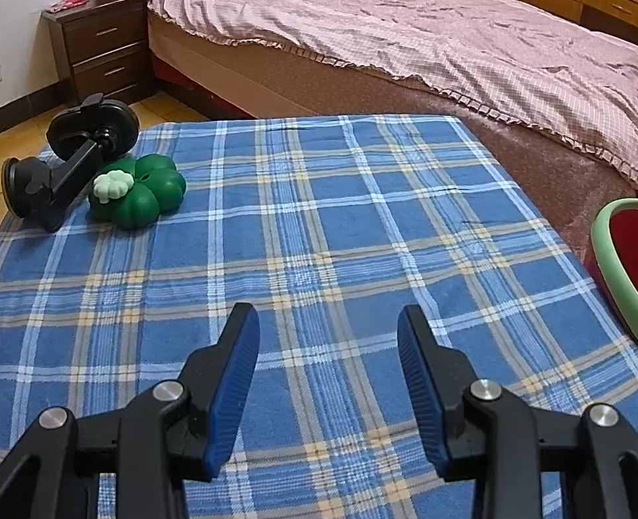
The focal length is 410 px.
Prompt: Tell me the distance between the camera and the spot at pixel (352, 38). (in cm) Number only.
Response: 97.2

Prompt: Which is closer to where the photo was taken from, the spot at pixel (307, 66) or the spot at pixel (466, 430)?
Response: spot at pixel (466, 430)

Prompt: In this photo, does the spot at pixel (498, 145) lie less than 200 cm from the point the shot was taken from? Answer yes or no.
Response: Yes.

